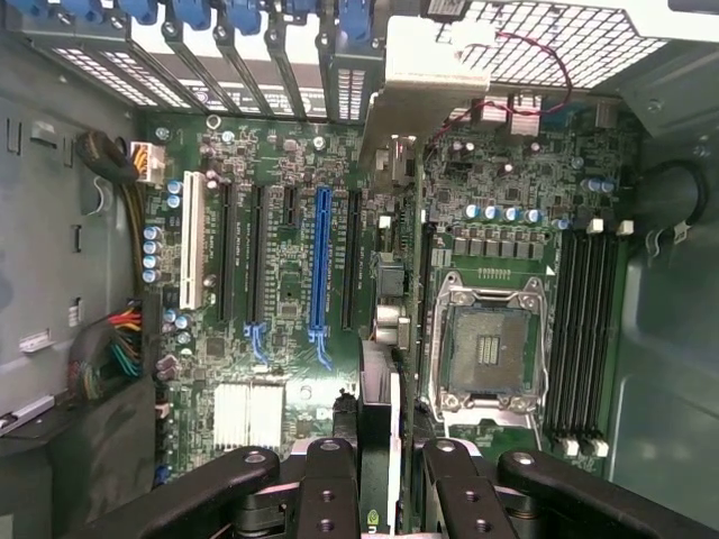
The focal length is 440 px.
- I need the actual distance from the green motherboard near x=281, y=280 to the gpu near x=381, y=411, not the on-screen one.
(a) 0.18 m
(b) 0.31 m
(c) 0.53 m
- a
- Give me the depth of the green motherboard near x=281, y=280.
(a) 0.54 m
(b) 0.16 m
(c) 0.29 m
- c
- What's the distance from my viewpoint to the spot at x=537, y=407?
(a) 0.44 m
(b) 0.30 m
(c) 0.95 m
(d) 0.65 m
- b
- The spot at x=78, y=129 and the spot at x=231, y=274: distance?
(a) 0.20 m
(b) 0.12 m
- b
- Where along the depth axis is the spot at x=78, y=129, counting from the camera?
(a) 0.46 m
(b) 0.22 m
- b
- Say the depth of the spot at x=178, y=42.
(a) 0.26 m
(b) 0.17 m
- b
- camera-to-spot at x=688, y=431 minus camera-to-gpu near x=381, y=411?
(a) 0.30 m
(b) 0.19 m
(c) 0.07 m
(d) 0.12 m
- d
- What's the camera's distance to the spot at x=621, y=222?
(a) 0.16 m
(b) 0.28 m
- b
